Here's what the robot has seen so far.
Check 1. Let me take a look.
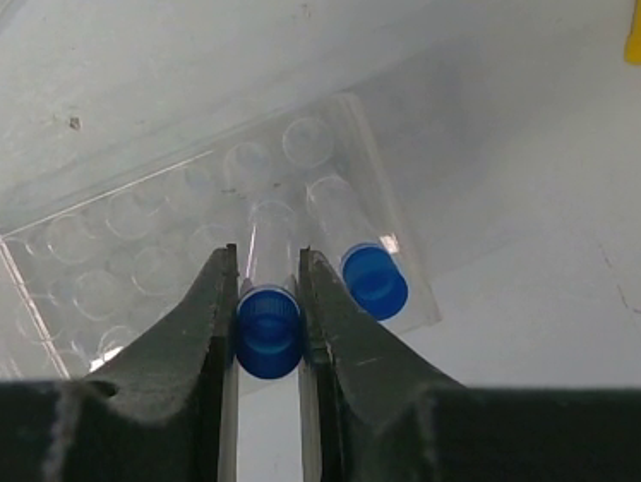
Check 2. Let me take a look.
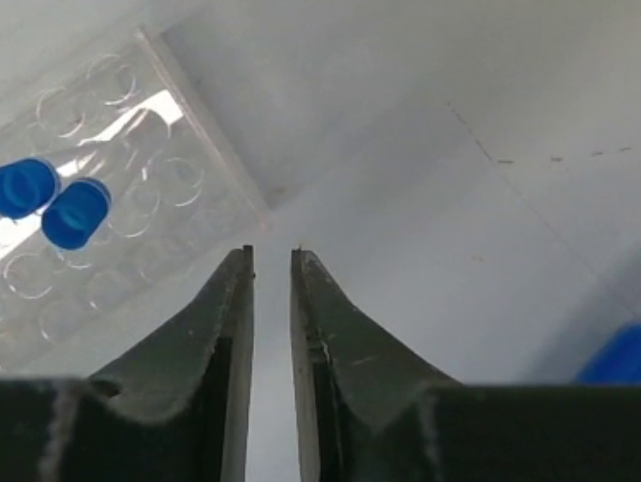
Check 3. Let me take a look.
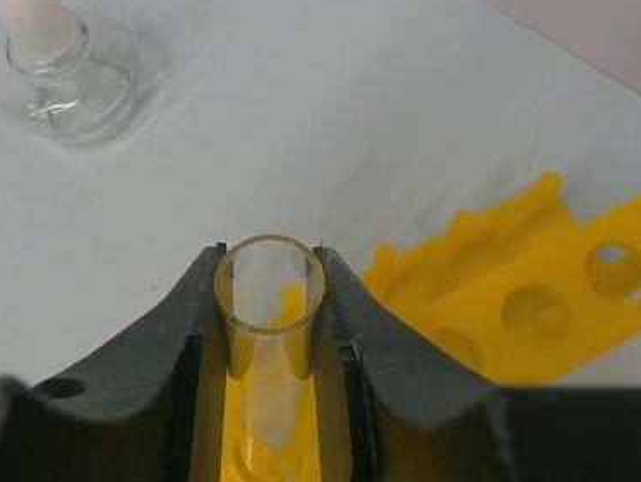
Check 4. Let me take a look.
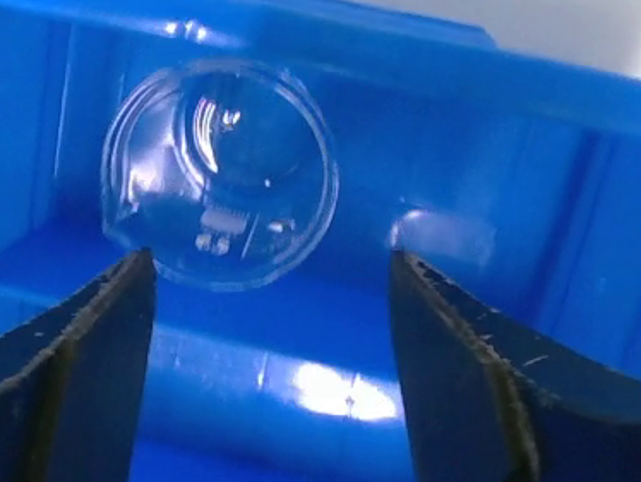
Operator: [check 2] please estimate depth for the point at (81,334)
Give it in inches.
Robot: 9.8
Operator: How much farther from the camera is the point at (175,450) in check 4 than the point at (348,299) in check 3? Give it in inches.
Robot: 6.2
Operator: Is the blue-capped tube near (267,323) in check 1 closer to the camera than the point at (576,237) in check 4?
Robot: yes
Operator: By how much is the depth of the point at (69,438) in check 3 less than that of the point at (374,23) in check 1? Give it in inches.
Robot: 7.1
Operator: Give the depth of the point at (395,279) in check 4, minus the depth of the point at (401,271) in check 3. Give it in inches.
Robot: -6.7
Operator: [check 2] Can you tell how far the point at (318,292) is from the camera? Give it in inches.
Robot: 4.6
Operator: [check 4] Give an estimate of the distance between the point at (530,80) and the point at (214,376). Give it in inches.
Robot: 6.7
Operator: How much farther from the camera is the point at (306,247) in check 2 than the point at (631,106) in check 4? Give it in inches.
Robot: 4.3
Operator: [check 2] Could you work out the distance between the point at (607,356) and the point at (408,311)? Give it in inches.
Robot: 3.1
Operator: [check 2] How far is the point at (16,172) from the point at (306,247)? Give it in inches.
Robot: 4.7
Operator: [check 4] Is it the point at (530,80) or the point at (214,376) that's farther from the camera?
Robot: point at (214,376)
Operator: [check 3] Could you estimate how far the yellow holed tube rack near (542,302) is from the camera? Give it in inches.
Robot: 9.1
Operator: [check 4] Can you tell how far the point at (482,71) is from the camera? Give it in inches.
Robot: 5.5
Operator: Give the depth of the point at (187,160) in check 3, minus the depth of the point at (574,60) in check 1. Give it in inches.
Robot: 4.5
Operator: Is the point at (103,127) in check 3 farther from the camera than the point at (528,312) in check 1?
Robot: yes
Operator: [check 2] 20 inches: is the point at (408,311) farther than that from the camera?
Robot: no
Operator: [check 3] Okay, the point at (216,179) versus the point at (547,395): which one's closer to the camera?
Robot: point at (547,395)
